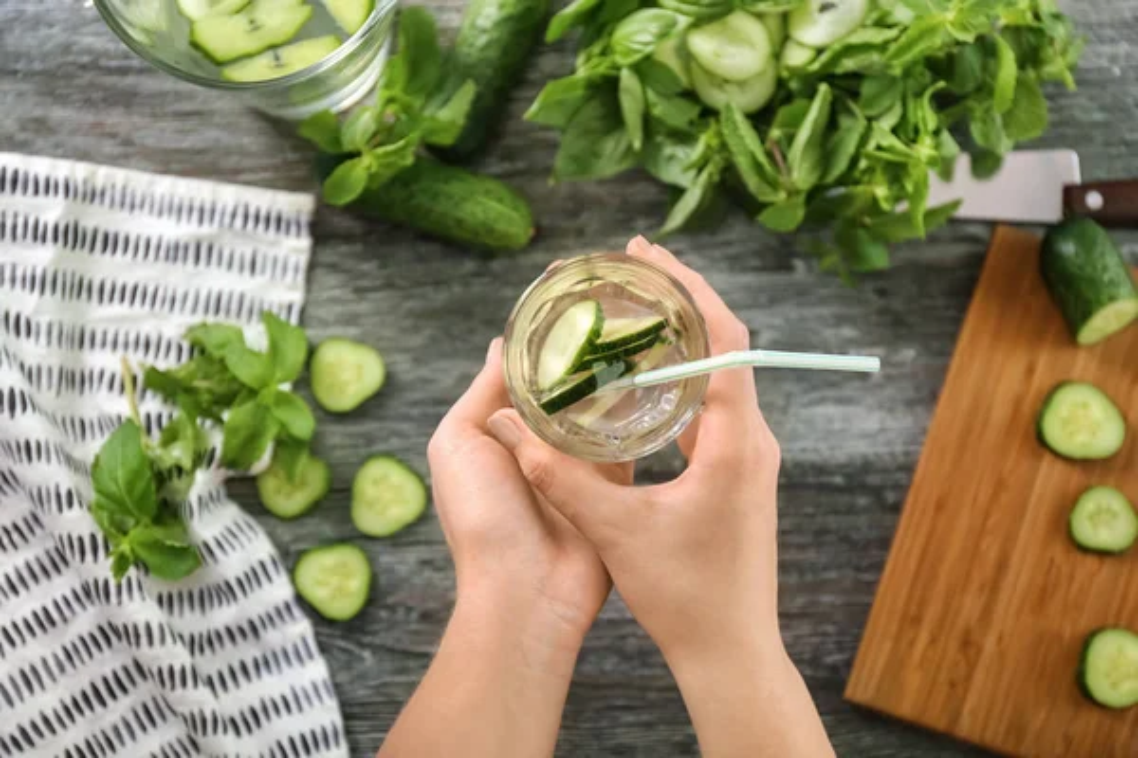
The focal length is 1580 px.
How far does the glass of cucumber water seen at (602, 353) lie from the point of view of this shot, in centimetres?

58.9 centimetres.

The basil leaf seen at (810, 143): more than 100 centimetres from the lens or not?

No.

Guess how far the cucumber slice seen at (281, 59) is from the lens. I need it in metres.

0.698 metres.

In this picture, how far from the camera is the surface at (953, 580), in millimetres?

773 millimetres.

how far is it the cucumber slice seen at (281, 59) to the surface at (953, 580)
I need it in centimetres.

40.3 centimetres.

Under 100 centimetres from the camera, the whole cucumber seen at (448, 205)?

Yes.

